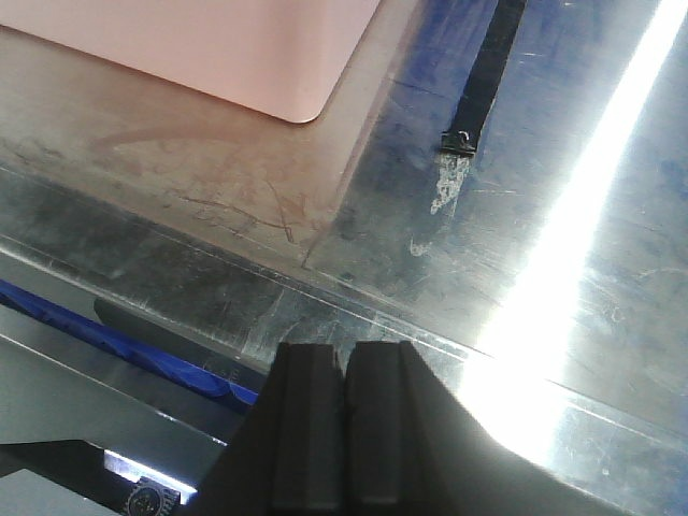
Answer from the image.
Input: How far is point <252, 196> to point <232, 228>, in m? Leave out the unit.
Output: 0.019
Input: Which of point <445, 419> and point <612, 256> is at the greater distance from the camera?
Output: point <612, 256>
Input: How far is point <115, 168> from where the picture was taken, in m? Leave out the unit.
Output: 0.251
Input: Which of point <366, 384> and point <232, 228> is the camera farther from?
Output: point <232, 228>
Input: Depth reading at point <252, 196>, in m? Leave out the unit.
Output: 0.243
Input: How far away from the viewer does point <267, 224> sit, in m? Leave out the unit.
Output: 0.235
